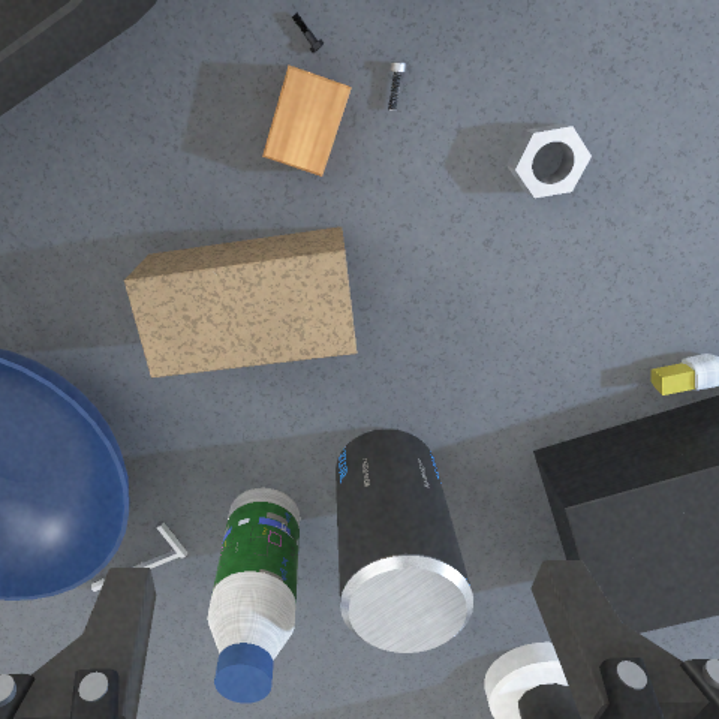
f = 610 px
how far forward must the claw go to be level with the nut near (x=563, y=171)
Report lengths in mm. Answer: around 235 mm
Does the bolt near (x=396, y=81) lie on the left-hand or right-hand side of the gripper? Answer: right
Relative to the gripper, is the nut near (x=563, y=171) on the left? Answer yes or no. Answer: no
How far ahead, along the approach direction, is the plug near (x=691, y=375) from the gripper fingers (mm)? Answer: around 199 mm
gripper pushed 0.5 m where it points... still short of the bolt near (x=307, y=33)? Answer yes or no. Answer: no
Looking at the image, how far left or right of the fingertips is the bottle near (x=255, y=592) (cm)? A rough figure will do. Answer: left by 3 cm
